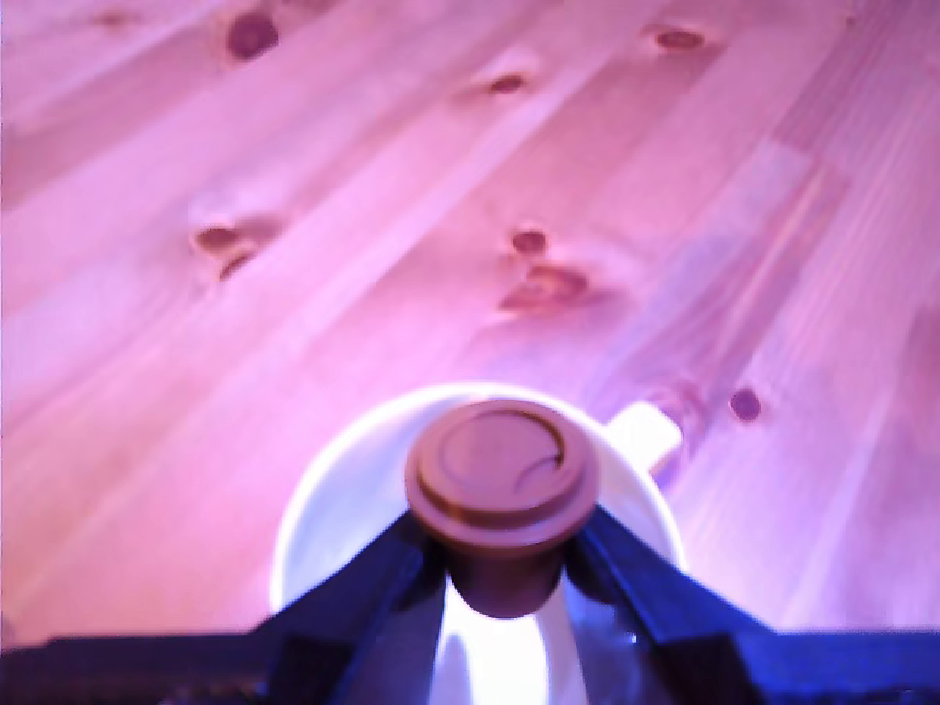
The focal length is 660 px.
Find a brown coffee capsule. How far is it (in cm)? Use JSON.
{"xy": [501, 473], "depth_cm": 9.5}
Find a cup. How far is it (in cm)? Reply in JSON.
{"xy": [520, 661], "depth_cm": 19.2}
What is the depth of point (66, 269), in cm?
25.8
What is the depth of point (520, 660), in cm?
19.2
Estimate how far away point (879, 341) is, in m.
0.27
